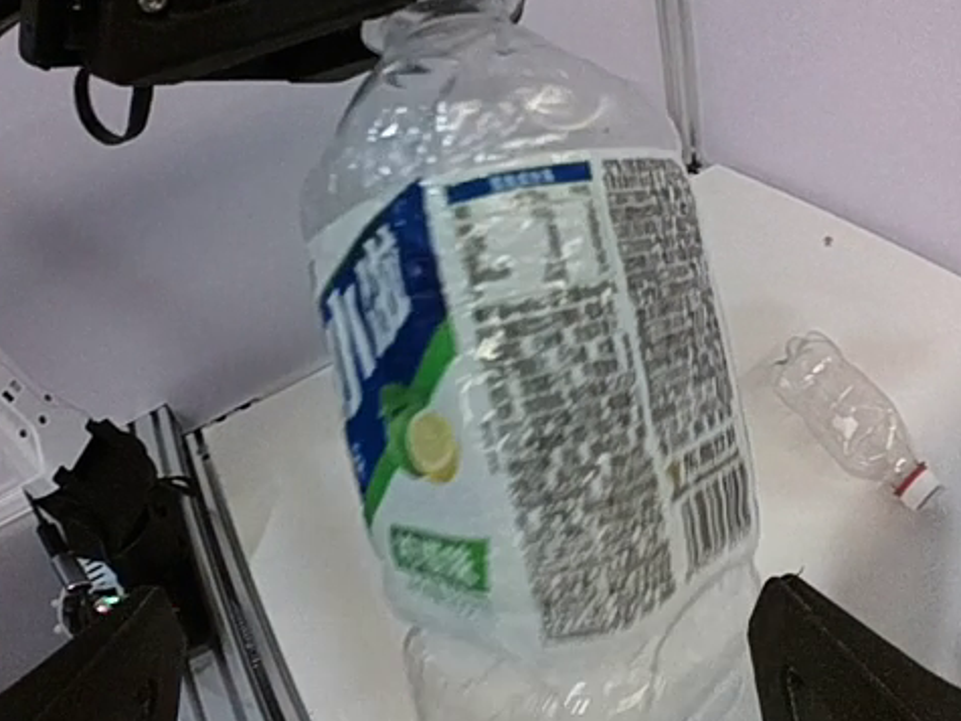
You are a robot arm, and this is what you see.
From the wrist camera view, is the small white cap seen at (921,487) on the gripper's left side?
Answer: Nope.
Would the small white cap seen at (921,487) remain out ahead of the end effector after it moves 0.4 meters forward?
Answer: Nope.
